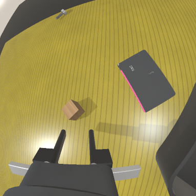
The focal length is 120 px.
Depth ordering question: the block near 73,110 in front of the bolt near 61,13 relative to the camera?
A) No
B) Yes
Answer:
B) Yes
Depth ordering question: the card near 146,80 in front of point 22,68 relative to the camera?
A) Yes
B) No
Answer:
A) Yes
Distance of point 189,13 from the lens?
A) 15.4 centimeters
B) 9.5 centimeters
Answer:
A) 15.4 centimeters
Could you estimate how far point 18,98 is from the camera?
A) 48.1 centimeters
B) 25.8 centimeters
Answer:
B) 25.8 centimeters
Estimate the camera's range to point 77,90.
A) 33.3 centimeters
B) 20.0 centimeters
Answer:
B) 20.0 centimeters
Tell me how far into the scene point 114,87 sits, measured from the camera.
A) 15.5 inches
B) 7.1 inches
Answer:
B) 7.1 inches
